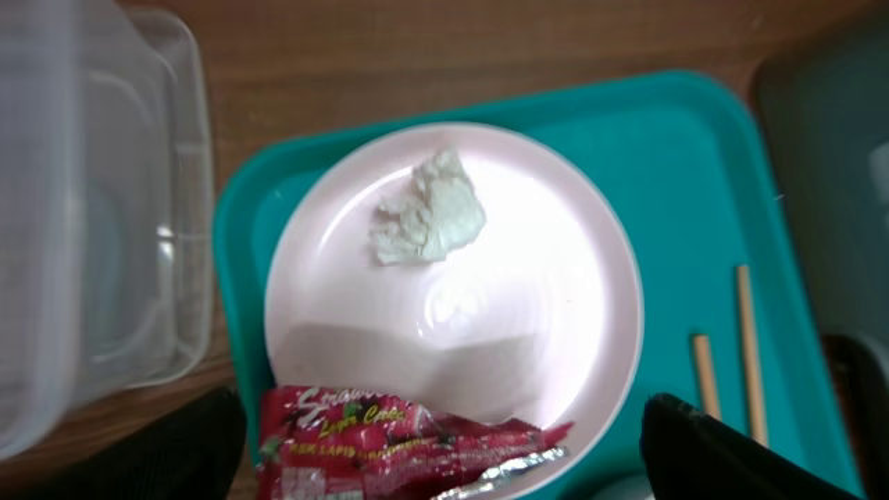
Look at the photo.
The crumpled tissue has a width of 4.0 centimeters.
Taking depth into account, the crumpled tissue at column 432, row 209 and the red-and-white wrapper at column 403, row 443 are 11.0 centimeters apart.
